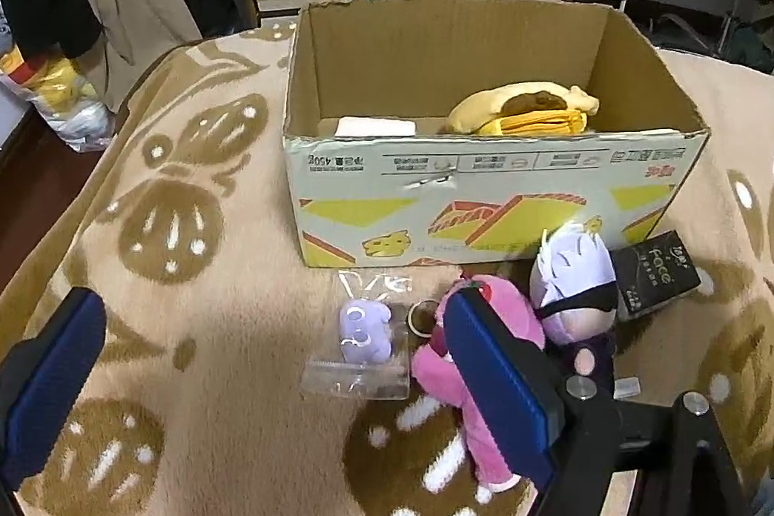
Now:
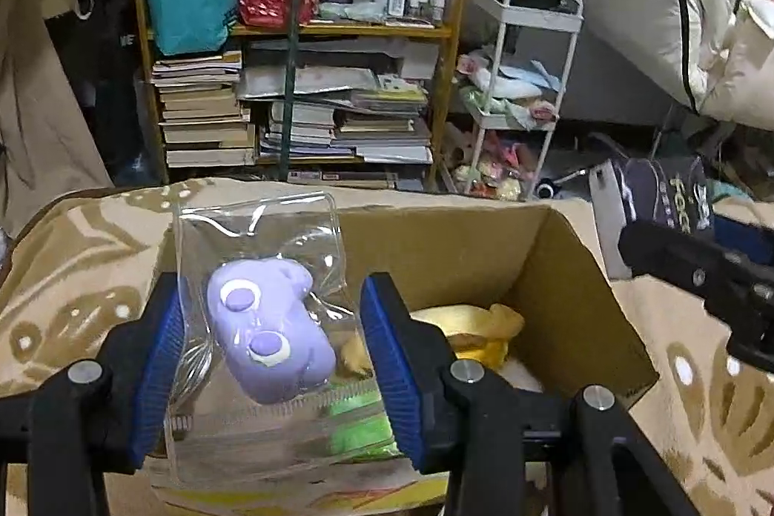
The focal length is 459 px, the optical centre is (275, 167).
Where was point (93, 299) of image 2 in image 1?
[220, 110]
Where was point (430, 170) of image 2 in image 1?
hidden
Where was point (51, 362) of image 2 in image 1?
[186, 159]
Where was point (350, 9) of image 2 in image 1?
out of view
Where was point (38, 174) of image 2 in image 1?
[136, 51]
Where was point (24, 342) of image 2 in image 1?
[156, 151]
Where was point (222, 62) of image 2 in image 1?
out of view
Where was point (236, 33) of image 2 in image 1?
out of view
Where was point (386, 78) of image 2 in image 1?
out of view
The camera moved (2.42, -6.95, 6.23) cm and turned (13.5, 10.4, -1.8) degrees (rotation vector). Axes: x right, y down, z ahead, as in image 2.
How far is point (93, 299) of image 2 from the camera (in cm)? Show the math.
In image 1: (220, 110)
Lens distortion: too large to triangulate
Estimated depth ≈ 35.4 cm
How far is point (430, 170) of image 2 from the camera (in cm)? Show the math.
In image 1: hidden, so can't triangulate
Estimated depth ≈ 112.1 cm
